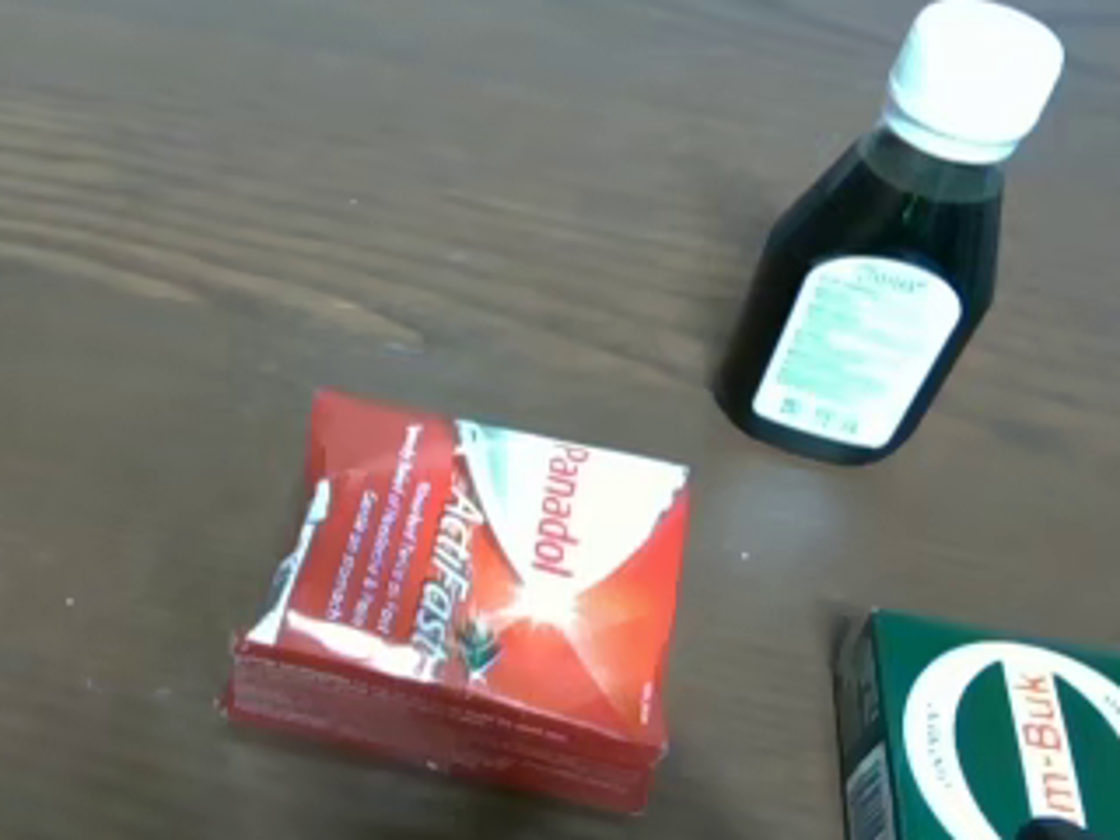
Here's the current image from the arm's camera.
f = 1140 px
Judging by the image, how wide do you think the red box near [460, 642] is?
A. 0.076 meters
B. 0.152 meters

A.

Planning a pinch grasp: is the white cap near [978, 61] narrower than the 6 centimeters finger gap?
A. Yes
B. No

A.

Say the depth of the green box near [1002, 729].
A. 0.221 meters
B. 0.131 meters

A.

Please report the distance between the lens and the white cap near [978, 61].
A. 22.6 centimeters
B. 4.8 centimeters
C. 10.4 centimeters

A.

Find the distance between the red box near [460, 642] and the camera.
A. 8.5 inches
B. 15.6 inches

A.

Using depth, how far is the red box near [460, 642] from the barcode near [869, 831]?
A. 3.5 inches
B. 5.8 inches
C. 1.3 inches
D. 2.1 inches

A.

